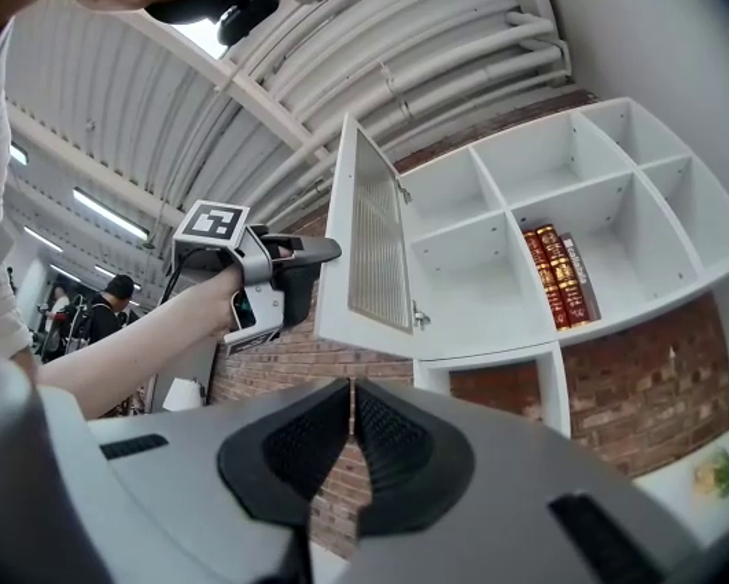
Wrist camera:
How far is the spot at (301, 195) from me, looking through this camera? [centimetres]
156.1 centimetres
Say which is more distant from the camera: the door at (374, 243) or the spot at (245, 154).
The spot at (245, 154)
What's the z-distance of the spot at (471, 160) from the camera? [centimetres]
61.4 centimetres
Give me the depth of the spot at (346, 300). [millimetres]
285 millimetres
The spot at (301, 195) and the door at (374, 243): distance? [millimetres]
1466 millimetres
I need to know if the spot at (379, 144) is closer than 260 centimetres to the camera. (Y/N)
Y
